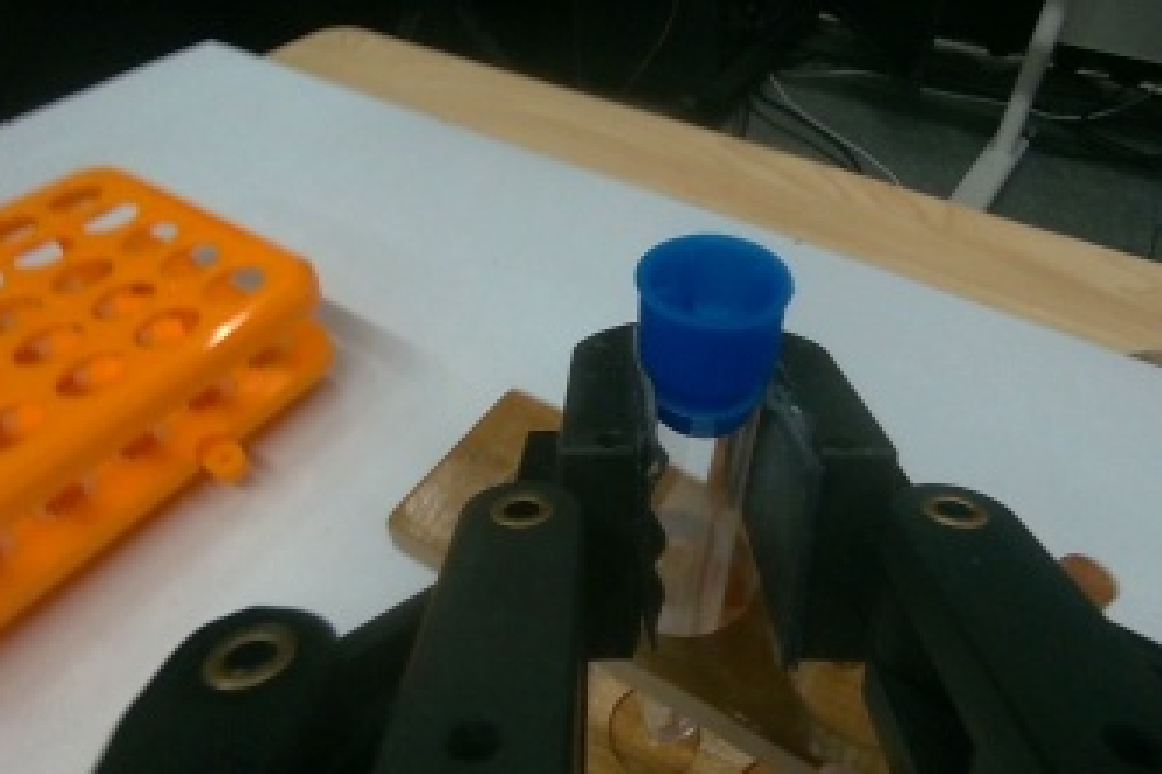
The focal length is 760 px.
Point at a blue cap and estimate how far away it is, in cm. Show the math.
Location: (715, 285)
Endpoints: (715, 236), (715, 432)
Size in the image = 432 − 236 = 196 px
Physical size ≈ 1.9 cm
Distance from the camera = focal length × physical size ÷ size in the image = 760 × 1.9 ÷ 196 = 7.4 cm
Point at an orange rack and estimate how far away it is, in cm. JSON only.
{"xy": [103, 337], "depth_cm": 21.1}
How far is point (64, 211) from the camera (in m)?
0.268
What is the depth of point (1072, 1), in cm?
135.2
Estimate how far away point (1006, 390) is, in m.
0.256
